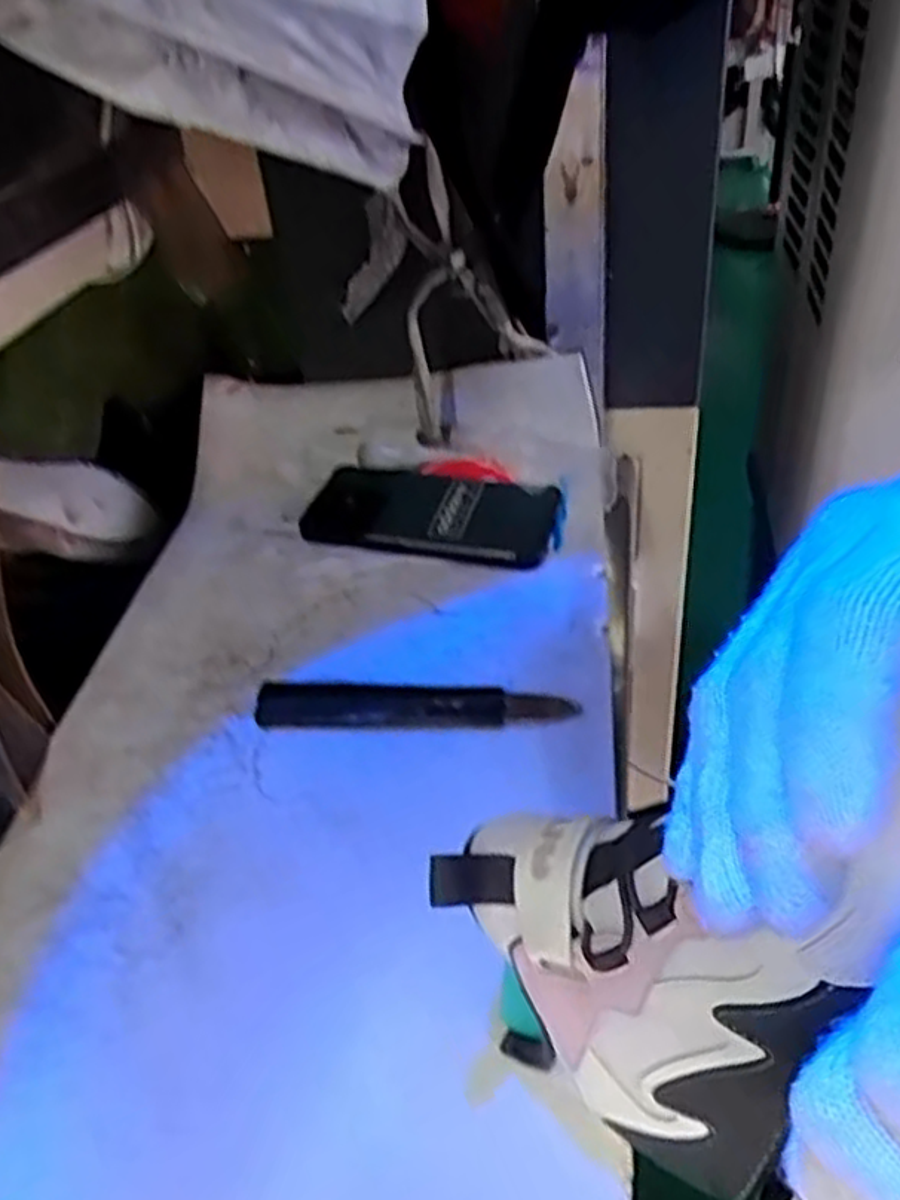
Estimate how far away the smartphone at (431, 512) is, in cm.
61.8
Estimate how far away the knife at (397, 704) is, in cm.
48.9
